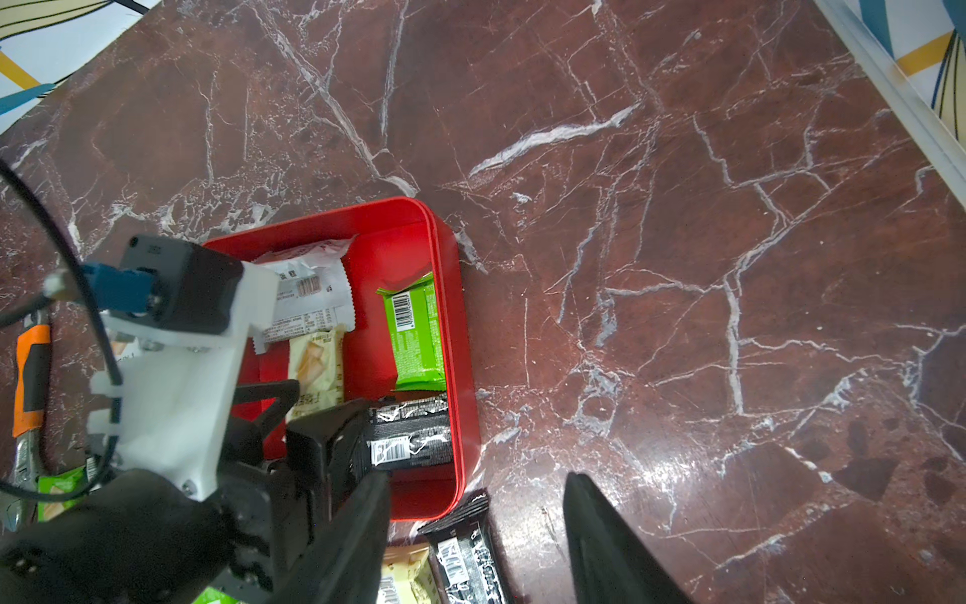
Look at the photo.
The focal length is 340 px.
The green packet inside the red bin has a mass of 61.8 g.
Operator: Looking down the gripper's axis, how far ahead of the tips is the point at pixel 415,335? Tell me briefly.
Robot: About 149 mm.
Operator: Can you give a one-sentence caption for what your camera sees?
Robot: A robot gripper hovers near a red bin of wrapped snacks, with more packets lying beside it.
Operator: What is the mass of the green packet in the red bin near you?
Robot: 61.8 g
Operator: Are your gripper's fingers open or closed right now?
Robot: Open
Operator: Lateral offset direction of the point at pixel 415,335 relative to the TCP: left or right? Tell me briefly.
Robot: My answer: left.
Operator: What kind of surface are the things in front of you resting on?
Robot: A reddish-brown marble-patterned surface
